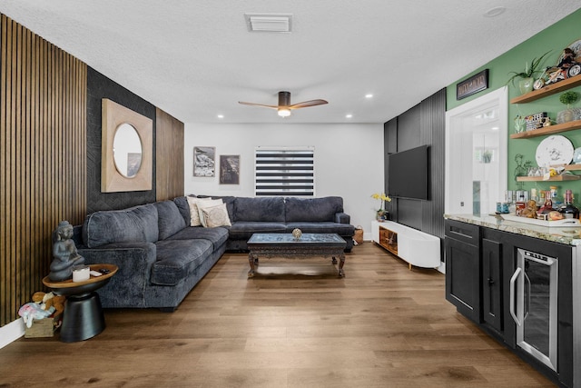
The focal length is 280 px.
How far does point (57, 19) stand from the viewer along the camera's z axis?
2137 mm

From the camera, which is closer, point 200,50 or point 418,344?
point 418,344

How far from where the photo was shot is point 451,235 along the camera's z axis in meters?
2.57

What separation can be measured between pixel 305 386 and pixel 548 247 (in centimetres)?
169

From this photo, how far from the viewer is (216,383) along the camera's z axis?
5.59 feet

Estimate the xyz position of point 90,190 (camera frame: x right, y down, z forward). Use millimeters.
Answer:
(-2223, -40, 3055)

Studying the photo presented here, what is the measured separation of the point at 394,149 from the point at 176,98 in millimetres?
3981

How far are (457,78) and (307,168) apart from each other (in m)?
3.12

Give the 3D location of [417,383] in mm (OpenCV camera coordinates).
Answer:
(787, 1173, 1709)

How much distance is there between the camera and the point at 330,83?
3.49 metres

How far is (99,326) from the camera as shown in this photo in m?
2.27

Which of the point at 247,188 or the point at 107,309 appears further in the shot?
the point at 247,188

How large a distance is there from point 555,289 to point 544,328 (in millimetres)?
282

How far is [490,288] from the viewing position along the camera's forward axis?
2.12m

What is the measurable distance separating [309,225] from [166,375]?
343 centimetres

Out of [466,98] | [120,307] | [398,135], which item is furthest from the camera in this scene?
[398,135]

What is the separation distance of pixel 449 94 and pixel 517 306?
2756 mm

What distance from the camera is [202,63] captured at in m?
2.91

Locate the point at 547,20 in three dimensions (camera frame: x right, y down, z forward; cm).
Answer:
(204, -138, 218)

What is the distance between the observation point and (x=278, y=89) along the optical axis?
12.1 feet

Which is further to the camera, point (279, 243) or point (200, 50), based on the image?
point (279, 243)

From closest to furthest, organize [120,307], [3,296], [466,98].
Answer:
[3,296], [120,307], [466,98]

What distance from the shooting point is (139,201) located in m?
4.04
